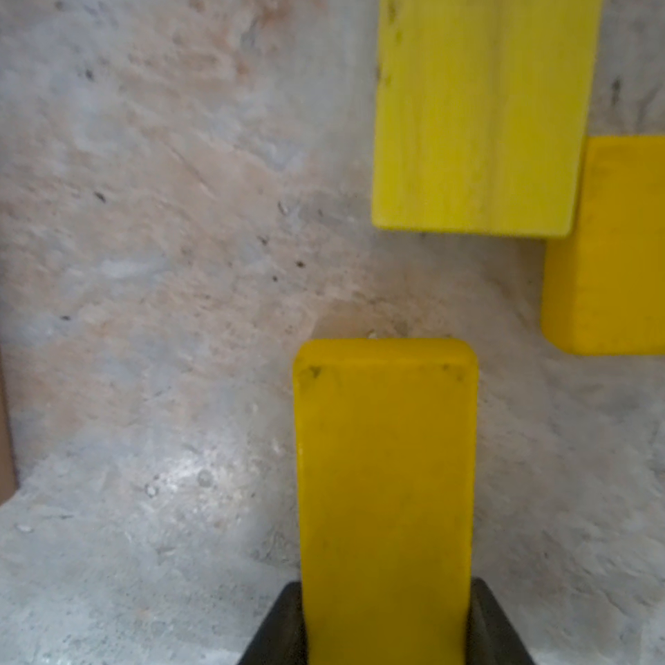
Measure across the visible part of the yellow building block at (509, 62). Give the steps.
True span ≈ 3.0 cm
Edges: (378, 56), (592, 67)
Apparent span = √((592 - 378)² + (67 - 56)²) = 214 px
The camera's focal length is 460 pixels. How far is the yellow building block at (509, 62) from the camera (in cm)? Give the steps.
Distance = focal length · true span / apparent span = 460 · 3.0 / 214 = 6.4 cm
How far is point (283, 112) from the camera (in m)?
0.080
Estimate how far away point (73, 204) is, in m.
0.084
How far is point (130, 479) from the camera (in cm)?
9.6
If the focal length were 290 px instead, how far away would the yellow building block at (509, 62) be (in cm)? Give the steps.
Distance = focal length · true span / apparent span = 290 · 3.0 / 214 = 4.1 cm
